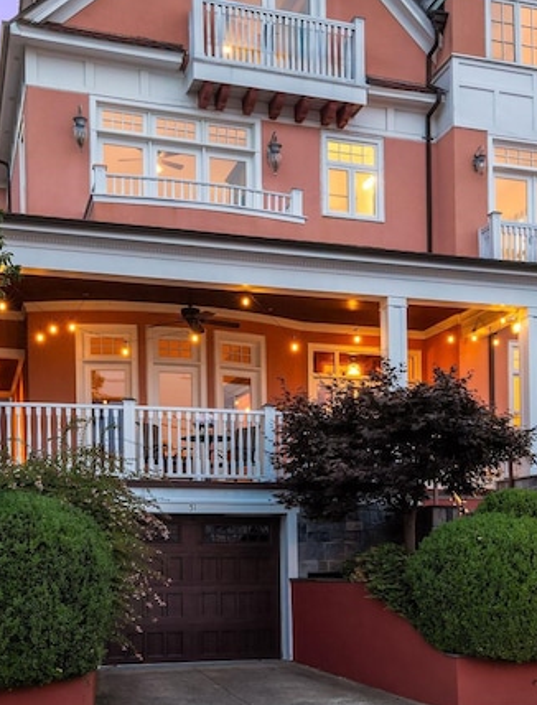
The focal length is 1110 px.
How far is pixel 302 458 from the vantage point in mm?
14576

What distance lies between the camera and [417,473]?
13.6 metres

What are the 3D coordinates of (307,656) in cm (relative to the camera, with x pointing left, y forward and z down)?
(-53, 1536, 406)

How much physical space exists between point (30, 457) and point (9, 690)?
2.92 meters

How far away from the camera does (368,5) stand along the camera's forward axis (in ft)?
65.0

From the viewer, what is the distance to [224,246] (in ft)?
50.4

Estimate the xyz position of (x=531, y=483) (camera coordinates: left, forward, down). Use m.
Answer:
(-3.84, 16.40, 1.90)

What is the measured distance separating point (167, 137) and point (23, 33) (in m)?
2.81

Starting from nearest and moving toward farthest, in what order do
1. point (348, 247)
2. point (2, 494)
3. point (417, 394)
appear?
1. point (2, 494)
2. point (417, 394)
3. point (348, 247)

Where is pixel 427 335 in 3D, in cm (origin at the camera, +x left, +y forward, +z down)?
(-293, 2044, -33)

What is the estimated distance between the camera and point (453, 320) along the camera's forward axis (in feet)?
63.3

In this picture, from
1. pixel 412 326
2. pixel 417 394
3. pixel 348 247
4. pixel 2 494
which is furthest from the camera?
pixel 412 326

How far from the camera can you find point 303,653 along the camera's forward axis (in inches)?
609

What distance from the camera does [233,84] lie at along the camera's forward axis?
58.6 ft

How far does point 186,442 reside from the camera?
15.8 metres

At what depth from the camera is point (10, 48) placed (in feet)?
58.4

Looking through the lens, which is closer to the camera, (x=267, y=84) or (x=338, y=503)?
(x=338, y=503)

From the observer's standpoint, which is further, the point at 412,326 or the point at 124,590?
the point at 412,326

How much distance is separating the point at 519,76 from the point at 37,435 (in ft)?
35.8

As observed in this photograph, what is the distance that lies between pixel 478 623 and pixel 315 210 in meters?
9.13

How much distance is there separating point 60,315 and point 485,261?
675cm

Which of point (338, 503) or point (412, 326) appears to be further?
point (412, 326)

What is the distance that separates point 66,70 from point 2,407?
6148 millimetres
